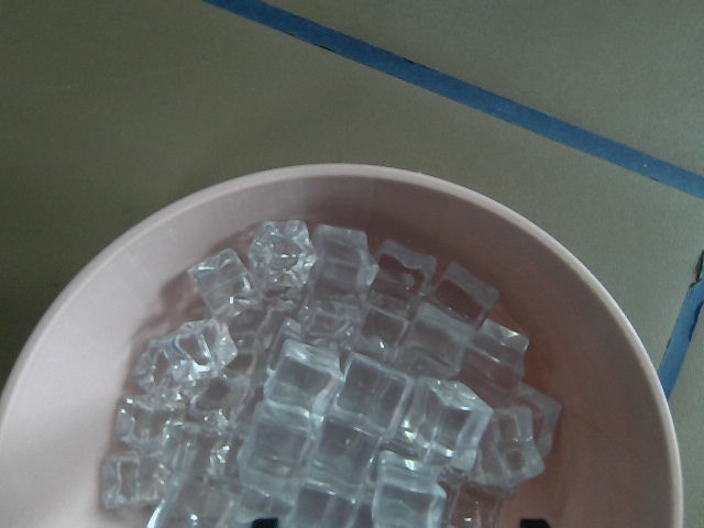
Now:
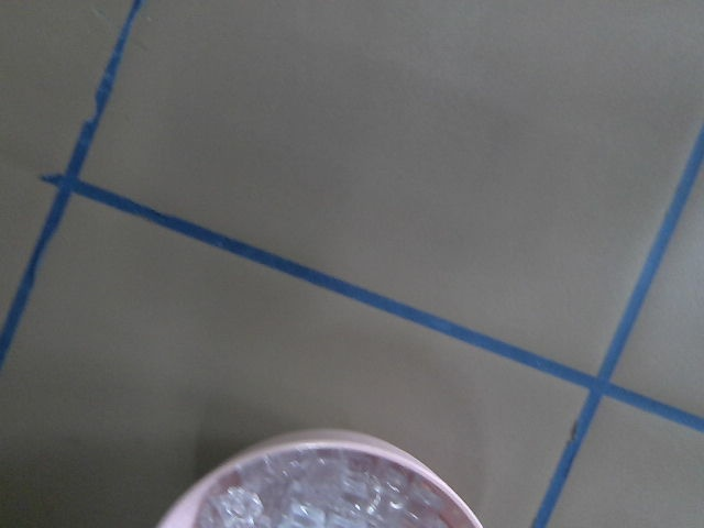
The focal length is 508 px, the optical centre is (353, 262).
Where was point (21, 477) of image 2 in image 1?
out of view
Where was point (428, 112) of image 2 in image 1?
out of view
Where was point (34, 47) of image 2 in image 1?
out of view
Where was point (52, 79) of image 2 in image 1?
out of view
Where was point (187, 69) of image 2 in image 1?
out of view
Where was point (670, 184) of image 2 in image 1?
out of view
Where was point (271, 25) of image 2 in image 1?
out of view
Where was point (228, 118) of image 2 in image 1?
out of view
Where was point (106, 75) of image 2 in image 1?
out of view
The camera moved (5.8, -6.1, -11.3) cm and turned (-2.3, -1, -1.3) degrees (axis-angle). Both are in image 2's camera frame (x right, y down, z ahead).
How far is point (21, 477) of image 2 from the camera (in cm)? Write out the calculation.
Same point in image 1: out of view, so can't triangulate
Estimated depth ≈ 35.1 cm
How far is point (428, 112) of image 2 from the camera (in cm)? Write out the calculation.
Same point in image 1: out of view, so can't triangulate
Estimated depth ≈ 34.9 cm
